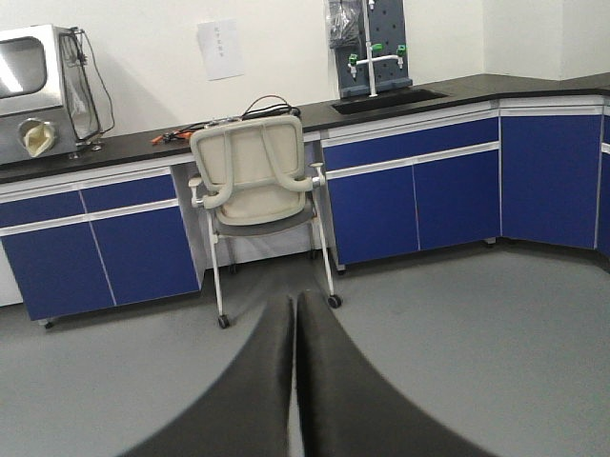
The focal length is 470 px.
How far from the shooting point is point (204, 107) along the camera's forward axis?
262.6cm

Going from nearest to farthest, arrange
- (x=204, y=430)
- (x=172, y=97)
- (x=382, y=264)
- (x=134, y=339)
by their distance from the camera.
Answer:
(x=204, y=430)
(x=134, y=339)
(x=382, y=264)
(x=172, y=97)

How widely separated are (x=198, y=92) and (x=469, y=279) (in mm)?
1689

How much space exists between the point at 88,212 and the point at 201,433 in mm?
2145

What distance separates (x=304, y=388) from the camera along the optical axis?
0.10 metres

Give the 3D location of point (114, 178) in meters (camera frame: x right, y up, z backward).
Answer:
(-0.754, 0.125, -1.984)

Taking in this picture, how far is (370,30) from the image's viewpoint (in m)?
2.52

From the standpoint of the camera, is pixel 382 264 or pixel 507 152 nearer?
pixel 507 152

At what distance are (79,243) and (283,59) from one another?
55.25 inches

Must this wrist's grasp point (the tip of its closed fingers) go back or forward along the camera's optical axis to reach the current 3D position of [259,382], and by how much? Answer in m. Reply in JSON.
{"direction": "back", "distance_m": 0.044}

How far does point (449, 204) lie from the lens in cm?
216.0

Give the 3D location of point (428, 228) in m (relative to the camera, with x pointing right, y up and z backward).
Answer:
(0.626, -0.093, -2.190)

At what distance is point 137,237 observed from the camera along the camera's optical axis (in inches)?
81.91

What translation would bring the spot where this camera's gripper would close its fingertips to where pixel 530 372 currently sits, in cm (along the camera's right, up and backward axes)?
(74.3, -48.8, -136.6)

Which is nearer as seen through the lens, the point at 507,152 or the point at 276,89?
the point at 507,152

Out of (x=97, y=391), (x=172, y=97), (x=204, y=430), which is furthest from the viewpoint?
(x=172, y=97)

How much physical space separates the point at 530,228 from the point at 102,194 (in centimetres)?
188.7

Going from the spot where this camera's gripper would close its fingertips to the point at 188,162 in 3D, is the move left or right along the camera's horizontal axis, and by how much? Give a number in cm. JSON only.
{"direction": "left", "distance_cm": 44.9}

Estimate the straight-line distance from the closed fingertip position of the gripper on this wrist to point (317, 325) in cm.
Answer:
2.5

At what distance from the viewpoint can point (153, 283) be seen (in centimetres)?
216.1

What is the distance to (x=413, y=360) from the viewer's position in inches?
63.98

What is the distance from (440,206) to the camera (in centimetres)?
216.1

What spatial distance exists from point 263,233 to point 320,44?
47.28 inches

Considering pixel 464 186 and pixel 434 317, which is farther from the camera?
pixel 464 186

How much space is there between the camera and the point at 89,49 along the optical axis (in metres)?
2.42

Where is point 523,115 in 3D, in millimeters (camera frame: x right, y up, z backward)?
(957, 386, -1969)

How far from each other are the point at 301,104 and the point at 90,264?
1.39 metres
